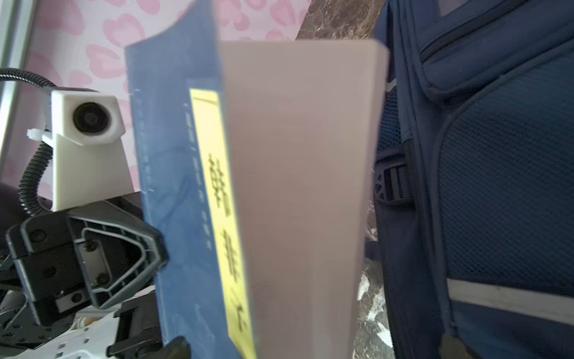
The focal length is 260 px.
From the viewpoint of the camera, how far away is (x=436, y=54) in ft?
0.560

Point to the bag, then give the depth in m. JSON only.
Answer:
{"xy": [544, 172], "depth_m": 0.100}

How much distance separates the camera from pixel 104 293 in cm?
18.1

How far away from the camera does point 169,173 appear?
0.425ft

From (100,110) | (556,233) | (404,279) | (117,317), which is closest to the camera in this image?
(556,233)

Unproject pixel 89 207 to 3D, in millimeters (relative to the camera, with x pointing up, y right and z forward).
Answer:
(-17, -128, 184)

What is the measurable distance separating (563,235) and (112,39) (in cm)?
65.5

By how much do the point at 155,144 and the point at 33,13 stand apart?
49.9 cm

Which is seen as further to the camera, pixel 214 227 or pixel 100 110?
pixel 100 110

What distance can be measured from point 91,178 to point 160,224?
9.2cm

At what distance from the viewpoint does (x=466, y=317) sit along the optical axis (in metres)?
0.114

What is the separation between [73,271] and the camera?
18.5 cm

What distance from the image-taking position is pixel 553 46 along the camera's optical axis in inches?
4.45

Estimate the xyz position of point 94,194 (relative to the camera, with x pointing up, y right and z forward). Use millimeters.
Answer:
(-10, -138, 203)

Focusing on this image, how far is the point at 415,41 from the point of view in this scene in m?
0.190

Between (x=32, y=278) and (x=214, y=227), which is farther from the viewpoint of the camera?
(x=32, y=278)

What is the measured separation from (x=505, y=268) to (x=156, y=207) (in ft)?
0.572

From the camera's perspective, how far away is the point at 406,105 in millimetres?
194
